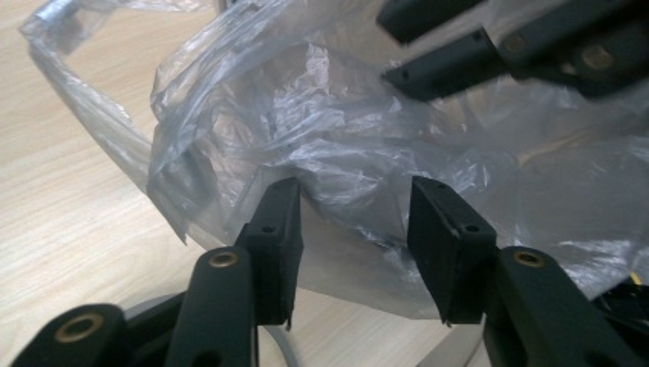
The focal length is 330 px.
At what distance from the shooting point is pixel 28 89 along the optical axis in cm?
30.7

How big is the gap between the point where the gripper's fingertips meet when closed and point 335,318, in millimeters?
266

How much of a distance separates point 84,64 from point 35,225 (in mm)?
160

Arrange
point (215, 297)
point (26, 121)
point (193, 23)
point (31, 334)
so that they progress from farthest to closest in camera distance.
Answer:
point (193, 23) > point (26, 121) > point (31, 334) > point (215, 297)

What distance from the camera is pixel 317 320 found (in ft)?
1.106

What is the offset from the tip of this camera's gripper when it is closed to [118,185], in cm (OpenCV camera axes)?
(-20.4, -0.4, 19.9)

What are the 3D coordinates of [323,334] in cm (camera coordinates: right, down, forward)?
(0.0, 15.4, 33.6)

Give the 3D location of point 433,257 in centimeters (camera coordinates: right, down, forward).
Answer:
(2.9, 1.9, 8.6)

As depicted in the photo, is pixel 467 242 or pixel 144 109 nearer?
pixel 467 242

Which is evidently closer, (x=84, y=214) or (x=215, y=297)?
(x=215, y=297)

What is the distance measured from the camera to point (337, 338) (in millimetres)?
339

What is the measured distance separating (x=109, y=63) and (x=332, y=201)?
0.334 metres

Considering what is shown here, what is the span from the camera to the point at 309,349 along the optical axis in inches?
12.94

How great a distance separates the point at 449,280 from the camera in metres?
0.077

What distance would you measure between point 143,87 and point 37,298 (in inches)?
8.32

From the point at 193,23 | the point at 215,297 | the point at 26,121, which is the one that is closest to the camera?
the point at 215,297

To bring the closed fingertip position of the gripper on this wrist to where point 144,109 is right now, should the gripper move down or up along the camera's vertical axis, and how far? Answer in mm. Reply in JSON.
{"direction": "up", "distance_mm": 81}

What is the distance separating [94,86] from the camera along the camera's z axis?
1.064 feet

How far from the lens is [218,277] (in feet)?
0.203

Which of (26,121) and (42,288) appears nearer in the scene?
(42,288)

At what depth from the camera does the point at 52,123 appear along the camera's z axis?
307 millimetres

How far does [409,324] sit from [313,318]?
0.110 metres

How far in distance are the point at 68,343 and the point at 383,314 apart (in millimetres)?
347

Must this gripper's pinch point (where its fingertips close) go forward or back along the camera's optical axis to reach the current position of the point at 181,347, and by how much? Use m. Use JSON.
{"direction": "back", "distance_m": 0.065}

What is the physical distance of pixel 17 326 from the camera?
0.883 feet

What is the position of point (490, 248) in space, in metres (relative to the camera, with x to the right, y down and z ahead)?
(0.037, 0.014, 0.073)

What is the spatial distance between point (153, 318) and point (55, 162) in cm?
32.5
